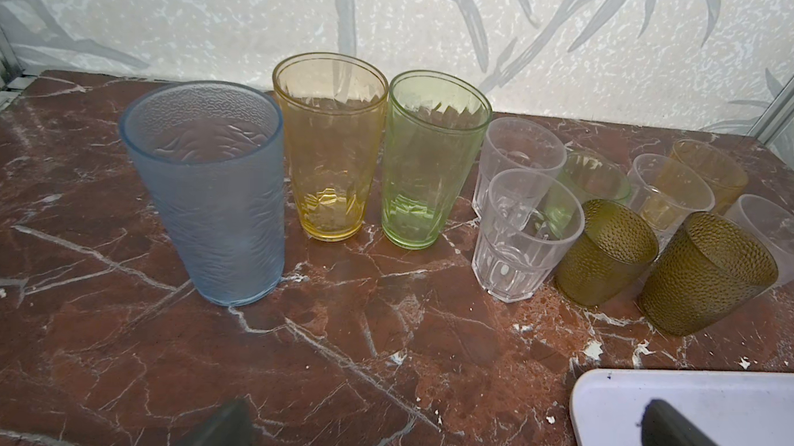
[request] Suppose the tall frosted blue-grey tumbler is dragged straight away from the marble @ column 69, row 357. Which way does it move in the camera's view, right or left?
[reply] right
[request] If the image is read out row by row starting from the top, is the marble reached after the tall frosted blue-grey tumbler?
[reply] yes
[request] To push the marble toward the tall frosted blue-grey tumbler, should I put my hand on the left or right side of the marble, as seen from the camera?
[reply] left
